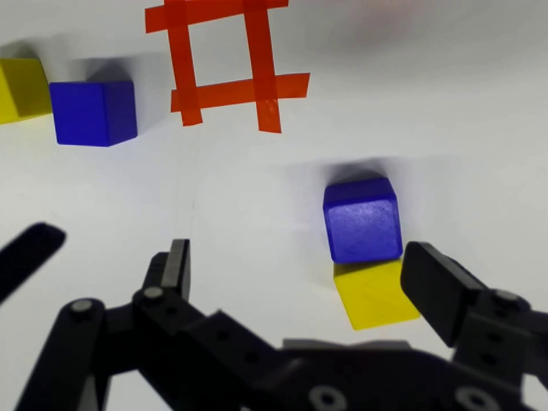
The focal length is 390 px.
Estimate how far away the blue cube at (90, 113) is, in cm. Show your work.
Physical span ≈ 6.7 cm
Opposite edges: (53, 114), (135, 113)
Span in the image = sqrt((135 - 53)^2 + (114 - 113)^2) = 82 px
Distance = focal length * physical span / span in the image = 390 * 6.7 / 82 = 31.9 cm
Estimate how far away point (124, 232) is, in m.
0.398
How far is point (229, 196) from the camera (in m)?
0.353
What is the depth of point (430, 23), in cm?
26.9
